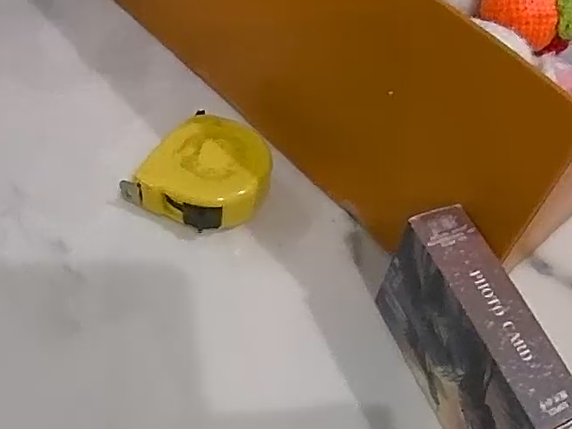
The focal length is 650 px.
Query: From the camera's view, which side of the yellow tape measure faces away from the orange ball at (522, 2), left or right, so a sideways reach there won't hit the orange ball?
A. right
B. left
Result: B
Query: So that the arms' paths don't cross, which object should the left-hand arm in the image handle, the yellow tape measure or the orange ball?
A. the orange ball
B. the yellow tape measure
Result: B
